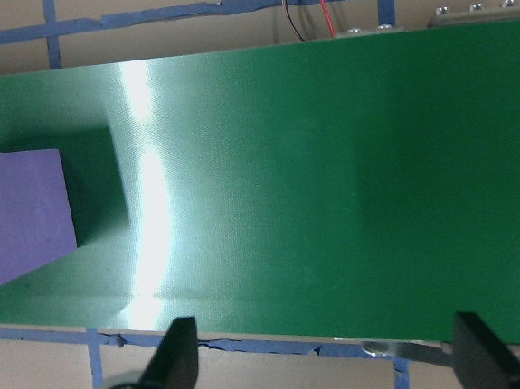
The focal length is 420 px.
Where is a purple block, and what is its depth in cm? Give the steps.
Location: (37, 230)
Endpoints: (38, 150), (38, 266)
Apparent size = 266 - 150 = 116 px
Actual size ≈ 6.2 cm
Depth = focal length × actual size / apparent size = 420 × 6.2 / 116 = 22.4 cm
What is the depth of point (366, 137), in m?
0.201
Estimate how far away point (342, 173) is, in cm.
20.5
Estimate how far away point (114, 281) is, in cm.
23.7
